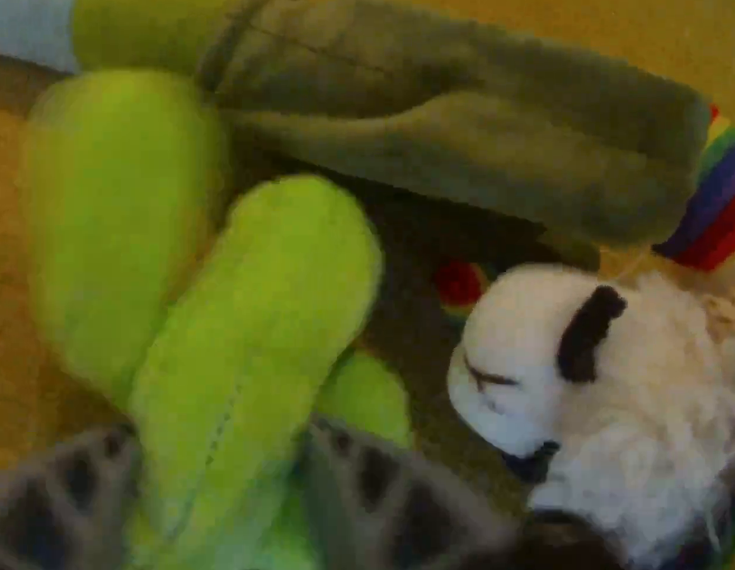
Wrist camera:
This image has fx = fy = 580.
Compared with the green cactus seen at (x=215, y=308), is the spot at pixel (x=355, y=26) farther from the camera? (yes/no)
Yes.
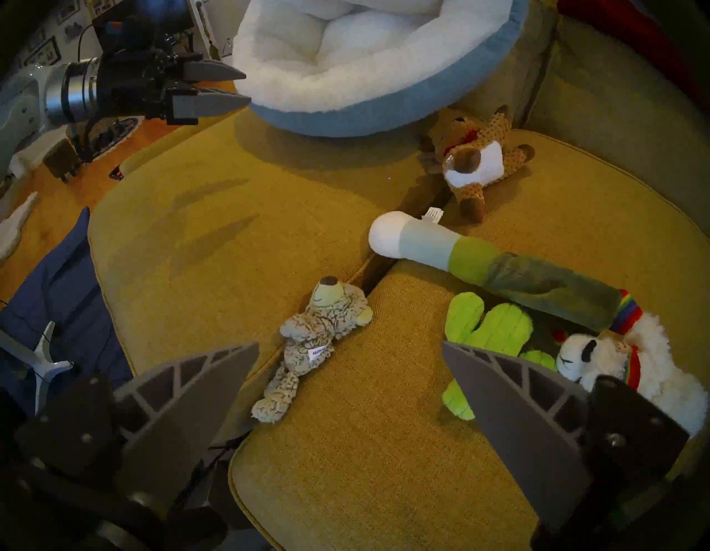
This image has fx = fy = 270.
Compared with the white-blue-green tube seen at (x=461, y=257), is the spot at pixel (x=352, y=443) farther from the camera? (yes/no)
No.
